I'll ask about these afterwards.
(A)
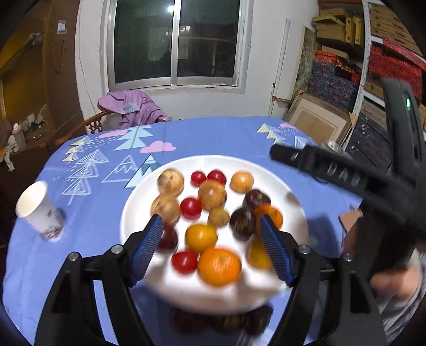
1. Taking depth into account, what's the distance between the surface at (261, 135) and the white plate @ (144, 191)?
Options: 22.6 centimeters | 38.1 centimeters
38.1 centimeters
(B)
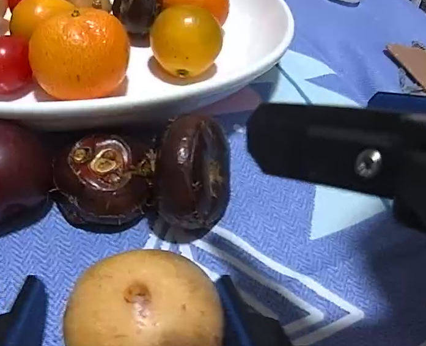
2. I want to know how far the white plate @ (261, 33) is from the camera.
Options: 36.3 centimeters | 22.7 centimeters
22.7 centimeters
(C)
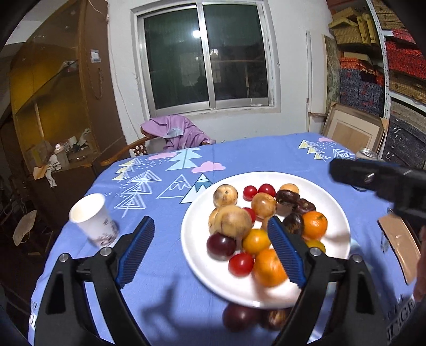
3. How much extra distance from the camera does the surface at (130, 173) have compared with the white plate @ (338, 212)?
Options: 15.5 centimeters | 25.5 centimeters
25.5 centimeters
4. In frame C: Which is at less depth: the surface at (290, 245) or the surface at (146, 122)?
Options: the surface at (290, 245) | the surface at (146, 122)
the surface at (290, 245)
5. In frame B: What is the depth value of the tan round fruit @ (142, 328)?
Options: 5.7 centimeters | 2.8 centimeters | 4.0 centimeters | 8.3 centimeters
8.3 centimeters
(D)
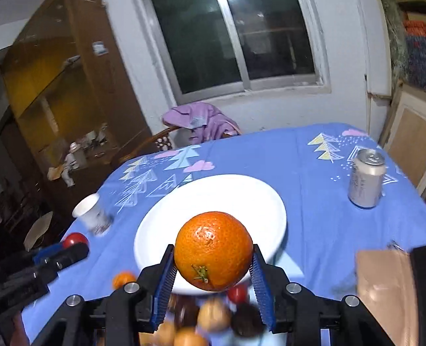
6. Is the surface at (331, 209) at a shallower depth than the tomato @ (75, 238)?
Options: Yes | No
No
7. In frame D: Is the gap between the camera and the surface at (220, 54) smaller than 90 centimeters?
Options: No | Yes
No
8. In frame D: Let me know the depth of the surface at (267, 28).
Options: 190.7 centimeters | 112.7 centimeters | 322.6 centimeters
112.7 centimeters
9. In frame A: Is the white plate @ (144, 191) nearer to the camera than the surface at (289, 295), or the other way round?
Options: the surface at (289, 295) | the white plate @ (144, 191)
the surface at (289, 295)
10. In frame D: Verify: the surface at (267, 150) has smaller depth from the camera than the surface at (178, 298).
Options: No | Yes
No
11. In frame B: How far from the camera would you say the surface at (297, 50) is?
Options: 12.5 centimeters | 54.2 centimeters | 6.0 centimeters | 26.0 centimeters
26.0 centimeters
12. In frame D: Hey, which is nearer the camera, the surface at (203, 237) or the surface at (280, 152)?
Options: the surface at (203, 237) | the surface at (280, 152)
the surface at (203, 237)
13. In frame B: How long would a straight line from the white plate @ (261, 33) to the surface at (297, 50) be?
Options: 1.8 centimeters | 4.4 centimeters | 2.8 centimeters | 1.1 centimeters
4.4 centimeters
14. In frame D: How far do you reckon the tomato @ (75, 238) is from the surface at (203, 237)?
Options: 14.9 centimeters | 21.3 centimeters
14.9 centimeters
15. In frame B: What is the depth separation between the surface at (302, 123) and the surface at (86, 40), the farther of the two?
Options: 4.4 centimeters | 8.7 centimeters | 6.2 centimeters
6.2 centimeters
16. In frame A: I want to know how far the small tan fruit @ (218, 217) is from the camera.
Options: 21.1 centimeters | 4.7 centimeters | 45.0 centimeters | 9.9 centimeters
21.1 centimeters
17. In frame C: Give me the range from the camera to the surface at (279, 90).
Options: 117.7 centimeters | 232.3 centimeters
117.7 centimeters
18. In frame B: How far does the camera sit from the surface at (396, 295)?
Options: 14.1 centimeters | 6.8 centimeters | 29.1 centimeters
14.1 centimeters
